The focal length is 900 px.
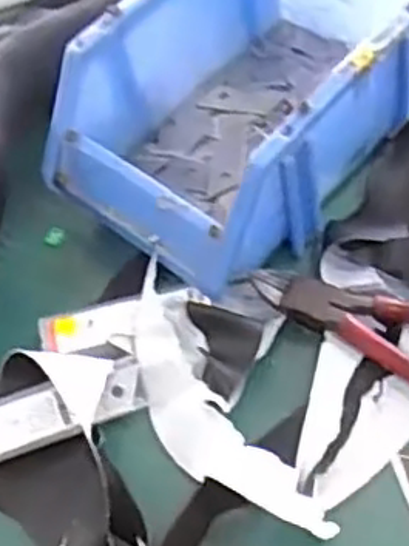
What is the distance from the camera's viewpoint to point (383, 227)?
0.427 m

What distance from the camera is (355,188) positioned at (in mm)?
453

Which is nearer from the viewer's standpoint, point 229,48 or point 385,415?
point 385,415

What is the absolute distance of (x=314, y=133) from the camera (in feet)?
1.275

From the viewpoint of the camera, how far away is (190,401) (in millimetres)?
393

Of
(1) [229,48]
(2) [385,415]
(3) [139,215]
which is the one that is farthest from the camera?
(1) [229,48]

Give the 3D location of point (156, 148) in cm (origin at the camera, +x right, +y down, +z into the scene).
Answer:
(-2.4, -6.3, 48.3)

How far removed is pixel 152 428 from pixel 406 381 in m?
0.114

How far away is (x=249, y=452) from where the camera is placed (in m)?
0.361

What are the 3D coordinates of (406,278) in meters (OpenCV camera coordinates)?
(0.095, 0.002, 0.417)

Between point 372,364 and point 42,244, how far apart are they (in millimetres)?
183

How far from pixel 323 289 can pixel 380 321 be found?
30 mm

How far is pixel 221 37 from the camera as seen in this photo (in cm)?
49.5

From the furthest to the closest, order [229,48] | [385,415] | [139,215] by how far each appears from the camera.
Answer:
[229,48]
[139,215]
[385,415]

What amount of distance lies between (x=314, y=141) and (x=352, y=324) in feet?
0.265

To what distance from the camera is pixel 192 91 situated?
19.45 inches

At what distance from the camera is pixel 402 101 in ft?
1.460

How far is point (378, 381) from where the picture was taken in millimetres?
384

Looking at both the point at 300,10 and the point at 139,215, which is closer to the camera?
the point at 139,215

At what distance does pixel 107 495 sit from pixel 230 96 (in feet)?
0.768

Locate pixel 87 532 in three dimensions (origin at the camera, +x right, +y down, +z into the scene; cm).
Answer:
(-4.7, 10.3, 35.1)

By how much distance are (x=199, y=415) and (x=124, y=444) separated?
3.6 centimetres

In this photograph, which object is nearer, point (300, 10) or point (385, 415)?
point (385, 415)
